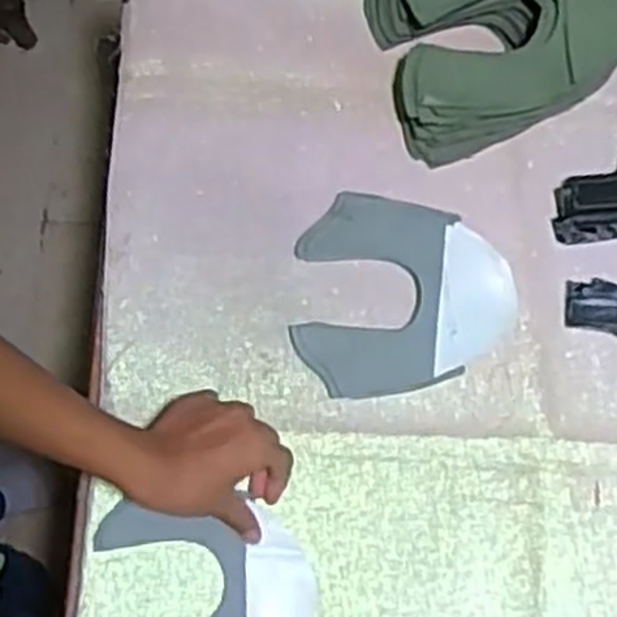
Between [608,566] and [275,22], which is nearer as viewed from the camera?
[608,566]

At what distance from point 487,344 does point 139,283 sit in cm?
26.5

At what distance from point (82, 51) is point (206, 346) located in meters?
1.04

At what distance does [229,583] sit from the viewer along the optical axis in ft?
2.17

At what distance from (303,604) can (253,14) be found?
0.47 meters

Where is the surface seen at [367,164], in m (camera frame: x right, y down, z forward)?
(0.046, -0.113, 0.753)

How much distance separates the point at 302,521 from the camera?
0.69 m

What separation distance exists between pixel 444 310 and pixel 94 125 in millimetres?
988

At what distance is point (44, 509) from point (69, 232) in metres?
0.45

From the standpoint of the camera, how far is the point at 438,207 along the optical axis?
74.2cm

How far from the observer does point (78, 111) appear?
155.1cm

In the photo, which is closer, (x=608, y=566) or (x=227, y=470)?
(x=227, y=470)

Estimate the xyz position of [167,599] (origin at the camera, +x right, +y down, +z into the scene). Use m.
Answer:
(-0.098, 0.201, 0.656)

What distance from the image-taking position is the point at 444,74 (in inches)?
28.96

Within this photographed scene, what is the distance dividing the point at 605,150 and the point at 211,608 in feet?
1.52

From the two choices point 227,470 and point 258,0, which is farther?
point 258,0

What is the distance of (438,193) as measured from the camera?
0.75 meters

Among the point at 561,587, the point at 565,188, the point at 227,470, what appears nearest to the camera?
the point at 227,470

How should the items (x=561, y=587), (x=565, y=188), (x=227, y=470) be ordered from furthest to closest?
1. (x=565, y=188)
2. (x=561, y=587)
3. (x=227, y=470)

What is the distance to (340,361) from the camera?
0.71m

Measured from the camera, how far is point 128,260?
72.5cm

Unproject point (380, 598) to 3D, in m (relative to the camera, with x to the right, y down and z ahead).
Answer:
(0.049, 0.201, 0.672)

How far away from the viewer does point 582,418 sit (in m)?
0.72
